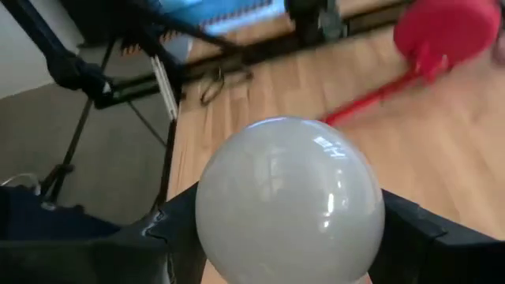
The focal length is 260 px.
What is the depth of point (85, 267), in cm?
3.6
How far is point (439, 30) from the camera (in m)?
0.398
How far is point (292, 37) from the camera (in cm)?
65.0
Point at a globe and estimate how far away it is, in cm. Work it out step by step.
Location: (316, 158)
Edges: (196, 200), (383, 200)
Apparent size = 383 - 196 = 187 px
Physical size ≈ 5.5 cm
Depth = focal length · physical size / apparent size = 260 · 5.5 / 187 = 7.6 cm
